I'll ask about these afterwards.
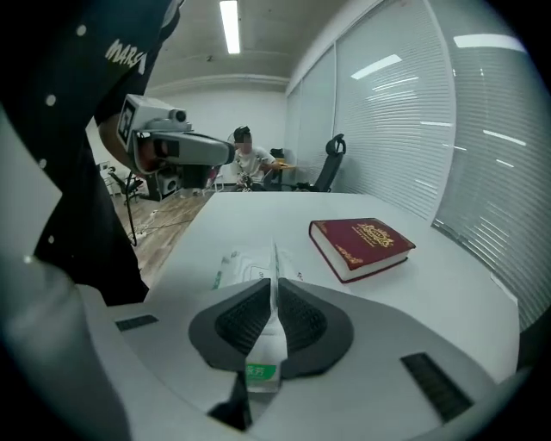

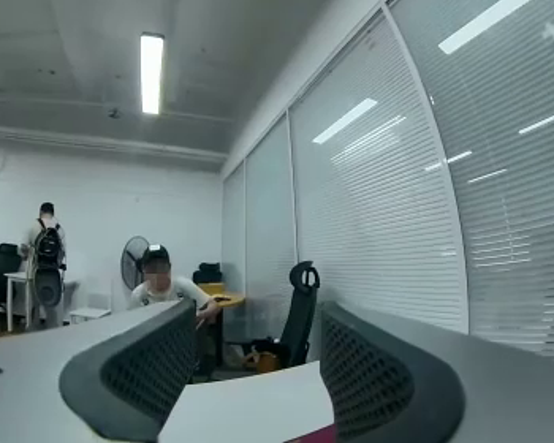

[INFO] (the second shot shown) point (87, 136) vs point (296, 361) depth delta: 1.54 meters
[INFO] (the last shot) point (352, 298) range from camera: 1.19 meters
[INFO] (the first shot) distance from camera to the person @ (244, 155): 1.37 meters
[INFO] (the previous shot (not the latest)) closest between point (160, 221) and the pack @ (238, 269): the pack @ (238, 269)
